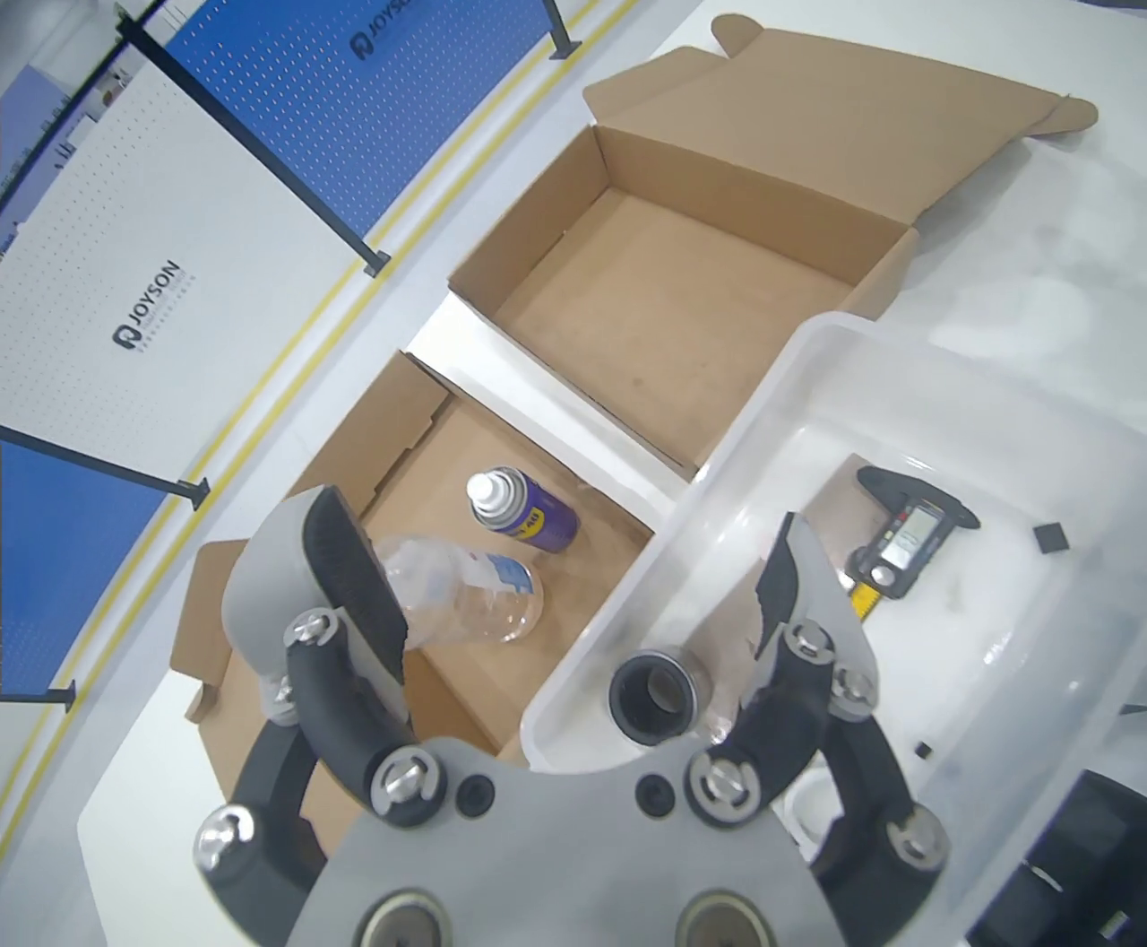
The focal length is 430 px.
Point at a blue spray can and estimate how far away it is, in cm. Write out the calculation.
Position in the image: (523, 512)
Endpoints: (511, 537), (533, 480)
Span in the image = sqrt((533 - 511)**2 + (537 - 480)**2) = 61 px
Actual span ~ 4.1 cm
Depth = focal length * actual span / span in the image = 430 * 4.1 / 61 = 28.9 cm
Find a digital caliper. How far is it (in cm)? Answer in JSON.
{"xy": [906, 543], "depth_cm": 25.3}
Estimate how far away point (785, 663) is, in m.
0.08
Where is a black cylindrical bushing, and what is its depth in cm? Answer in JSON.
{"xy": [657, 696], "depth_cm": 28.2}
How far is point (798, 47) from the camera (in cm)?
41.6
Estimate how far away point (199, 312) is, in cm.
178.1
